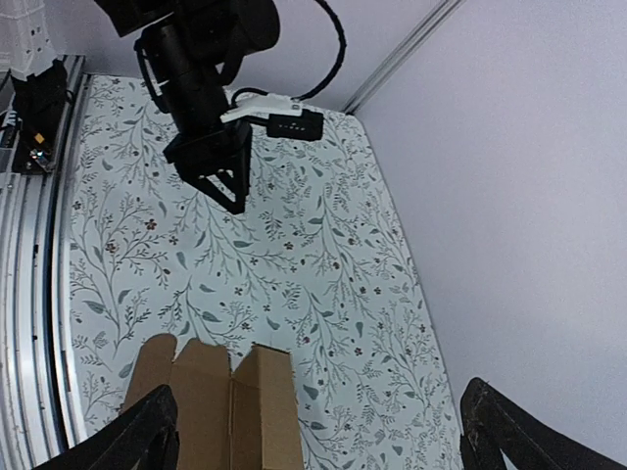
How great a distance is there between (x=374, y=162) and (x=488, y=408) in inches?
32.92

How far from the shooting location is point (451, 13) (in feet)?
2.112

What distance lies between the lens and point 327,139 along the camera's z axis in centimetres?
81.0

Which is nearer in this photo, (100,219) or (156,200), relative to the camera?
(100,219)

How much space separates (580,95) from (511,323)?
45.3cm

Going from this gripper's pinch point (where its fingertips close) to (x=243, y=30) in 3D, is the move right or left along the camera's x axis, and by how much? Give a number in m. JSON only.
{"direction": "left", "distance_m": 0.054}

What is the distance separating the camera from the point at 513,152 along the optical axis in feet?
1.844

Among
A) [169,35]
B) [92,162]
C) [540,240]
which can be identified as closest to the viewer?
[169,35]

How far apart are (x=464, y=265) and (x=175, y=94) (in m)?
0.627

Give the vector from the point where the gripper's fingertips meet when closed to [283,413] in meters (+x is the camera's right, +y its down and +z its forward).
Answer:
(-0.036, 0.148, 0.239)

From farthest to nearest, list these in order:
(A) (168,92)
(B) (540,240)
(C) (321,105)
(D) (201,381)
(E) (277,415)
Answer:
(C) (321,105), (B) (540,240), (D) (201,381), (E) (277,415), (A) (168,92)

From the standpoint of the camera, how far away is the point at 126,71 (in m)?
0.602

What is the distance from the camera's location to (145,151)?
53.8 centimetres

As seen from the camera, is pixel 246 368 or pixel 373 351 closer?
pixel 246 368

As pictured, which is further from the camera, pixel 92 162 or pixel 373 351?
pixel 373 351

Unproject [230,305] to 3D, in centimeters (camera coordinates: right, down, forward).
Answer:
(-13.3, 11.4, 50.9)

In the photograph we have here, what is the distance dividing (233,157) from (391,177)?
2.005ft

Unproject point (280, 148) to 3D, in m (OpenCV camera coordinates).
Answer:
(-0.074, -0.185, 0.712)

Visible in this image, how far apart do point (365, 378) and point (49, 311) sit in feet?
1.763

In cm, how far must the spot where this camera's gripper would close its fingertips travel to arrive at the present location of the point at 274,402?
28.6

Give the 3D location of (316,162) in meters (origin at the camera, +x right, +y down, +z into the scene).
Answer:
(0.005, -0.162, 0.752)

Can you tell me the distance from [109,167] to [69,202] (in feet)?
0.310

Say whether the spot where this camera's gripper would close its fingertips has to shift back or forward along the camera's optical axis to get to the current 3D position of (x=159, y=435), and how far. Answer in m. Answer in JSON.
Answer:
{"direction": "back", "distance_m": 0.018}

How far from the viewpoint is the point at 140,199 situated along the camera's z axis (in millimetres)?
499

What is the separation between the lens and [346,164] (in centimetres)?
80.4

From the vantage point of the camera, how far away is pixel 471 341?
638 millimetres

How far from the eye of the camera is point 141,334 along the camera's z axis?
417 mm
